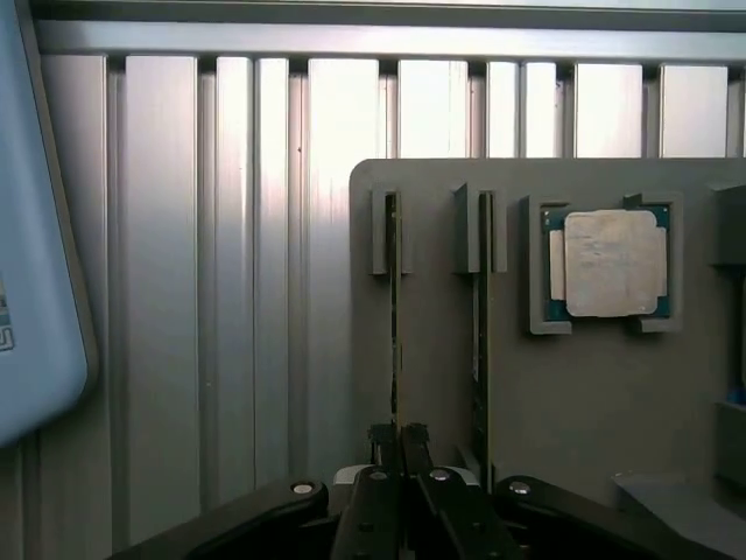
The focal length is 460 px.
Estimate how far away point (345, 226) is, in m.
0.20
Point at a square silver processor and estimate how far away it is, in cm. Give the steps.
Position in the image: (614, 247)
Edges: (615, 210), (615, 316)
Apparent span = 316 - 210 = 106 px
Physical span ≈ 4.3 cm
Distance = focal length × physical span / apparent span = 460 × 4.3 / 106 = 18.7 cm
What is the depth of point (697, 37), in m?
0.21
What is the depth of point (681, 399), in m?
0.20
